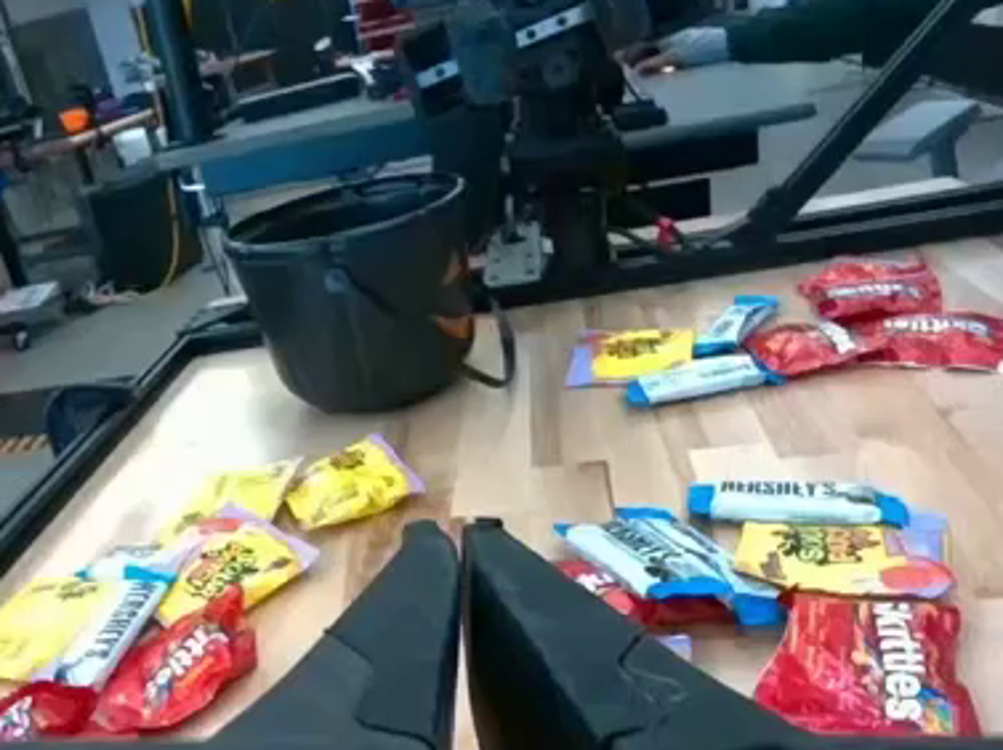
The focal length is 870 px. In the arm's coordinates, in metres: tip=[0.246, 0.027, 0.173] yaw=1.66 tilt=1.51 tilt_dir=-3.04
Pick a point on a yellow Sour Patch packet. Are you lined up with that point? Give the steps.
Yellow Sour Patch packet: at (352, 485)
Spot straight below the gripper: below the picture
Error right in the picture ≈ -0.061 m
Error up in the picture ≈ 0.347 m
Picture right, in the arm's axes = (cos(yaw), sin(yaw)) = (cos(1.66), sin(1.66)) = (-0.089, 0.996)
Picture up, in the arm's axes = (-sin(yaw), cos(yaw)) = (-0.996, -0.089)
Move = error right × picture right + error up × picture up = -0.061 × (-0.089, 0.996) + 0.347 × (-0.996, -0.089) = (-0.340, -0.092) m
New position = tip + move = (0.246, 0.027) + (-0.340, -0.092) = (-0.094, -0.065) m
Distance to move = √((-0.340)² + (-0.092)²) = 0.352 m
Lined up (within 0.02 m)? 0.352 ≥ 0.02, so no
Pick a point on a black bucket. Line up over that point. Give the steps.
Black bucket: at (347, 256)
Spot straight below the gripper: below the picture
Error right in the picture ≈ -0.043 m
Error up in the picture ≈ 0.440 m
Picture right, in the arm's axes = (cos(yaw), sin(yaw)) = (cos(1.66), sin(1.66)) = (-0.089, 0.996)
Picture up, in the arm's axes = (-sin(yaw), cos(yaw)) = (-0.996, -0.089)
Move = error right × picture right + error up × picture up = -0.043 × (-0.089, 0.996) + 0.440 × (-0.996, -0.089) = (-0.434, -0.082) m
New position = tip + move = (0.246, 0.027) + (-0.434, -0.082) = (-0.188, -0.055) m
Distance to move = √((-0.434)² + (-0.082)²) = 0.442 m
Lined up before the move (within 0.02 m)? 0.442 ≥ 0.02, so no
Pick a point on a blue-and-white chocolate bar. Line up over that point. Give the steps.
Blue-and-white chocolate bar: at (802, 503)
Spot straight below the gripper: below the picture
Error right in the picture ≈ 0.155 m
Error up in the picture ≈ 0.257 m
Picture right, in the arm's axes = (cos(yaw), sin(yaw)) = (cos(1.66), sin(1.66)) = (-0.089, 0.996)
Picture up, in the arm's axes = (-sin(yaw), cos(yaw)) = (-0.996, -0.089)
Move = error right × picture right + error up × picture up = 0.155 × (-0.089, 0.996) + 0.257 × (-0.996, -0.089) = (-0.270, 0.132) m
New position = tip + move = (0.246, 0.027) + (-0.270, 0.132) = (-0.024, 0.159) m
Distance to move = √((-0.270)² + 0.132²) = 0.301 m
Lined up before the move (within 0.02 m)? 0.301 ≥ 0.02, so no
